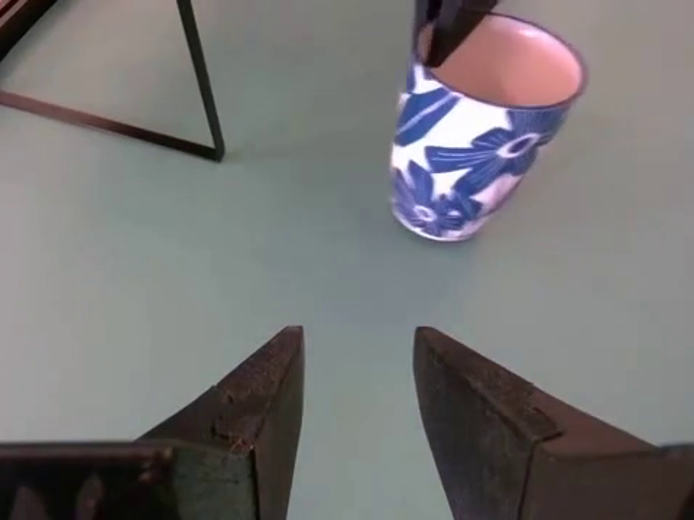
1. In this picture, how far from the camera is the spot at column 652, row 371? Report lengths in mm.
278 millimetres, roughly.
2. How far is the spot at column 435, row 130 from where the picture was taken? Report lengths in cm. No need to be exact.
Looks like 22 centimetres.
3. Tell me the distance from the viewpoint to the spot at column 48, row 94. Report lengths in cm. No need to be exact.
34 centimetres or so.
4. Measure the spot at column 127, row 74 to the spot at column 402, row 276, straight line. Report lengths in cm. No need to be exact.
27 centimetres
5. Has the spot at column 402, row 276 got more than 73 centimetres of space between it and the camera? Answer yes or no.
no
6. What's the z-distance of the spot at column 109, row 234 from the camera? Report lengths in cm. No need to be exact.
Maybe 29 centimetres.
